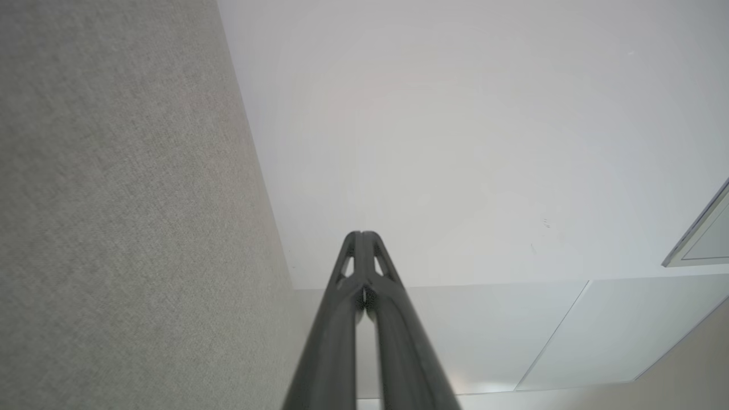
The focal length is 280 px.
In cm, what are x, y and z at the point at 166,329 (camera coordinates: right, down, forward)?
(-14.8, 10.1, 20.7)

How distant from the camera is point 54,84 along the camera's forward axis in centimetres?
13.3

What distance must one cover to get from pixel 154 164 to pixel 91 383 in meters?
0.139

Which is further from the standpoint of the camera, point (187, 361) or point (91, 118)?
point (187, 361)

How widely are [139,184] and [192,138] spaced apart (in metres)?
0.077

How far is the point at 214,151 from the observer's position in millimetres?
286

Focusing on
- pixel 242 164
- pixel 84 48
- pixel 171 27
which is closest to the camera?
pixel 84 48

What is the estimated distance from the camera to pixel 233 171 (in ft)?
1.075

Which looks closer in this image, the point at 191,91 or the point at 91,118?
the point at 91,118

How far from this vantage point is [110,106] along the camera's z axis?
166mm

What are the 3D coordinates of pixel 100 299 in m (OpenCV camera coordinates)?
(-0.151, 0.059, 0.155)

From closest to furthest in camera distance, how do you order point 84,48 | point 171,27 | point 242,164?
point 84,48 → point 171,27 → point 242,164

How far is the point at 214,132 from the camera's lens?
289 millimetres

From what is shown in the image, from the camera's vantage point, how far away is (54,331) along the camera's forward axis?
0.130m

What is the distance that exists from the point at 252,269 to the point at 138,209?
0.205 m

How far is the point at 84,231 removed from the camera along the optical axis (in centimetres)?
14.8

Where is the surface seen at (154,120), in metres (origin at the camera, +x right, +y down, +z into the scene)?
(-0.153, -0.056, 0.202)

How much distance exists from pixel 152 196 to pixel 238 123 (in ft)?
0.596

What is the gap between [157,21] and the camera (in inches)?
8.24

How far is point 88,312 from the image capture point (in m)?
0.148

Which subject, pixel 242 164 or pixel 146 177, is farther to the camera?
pixel 242 164

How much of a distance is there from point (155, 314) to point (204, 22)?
27.8 cm

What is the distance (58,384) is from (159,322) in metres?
0.070
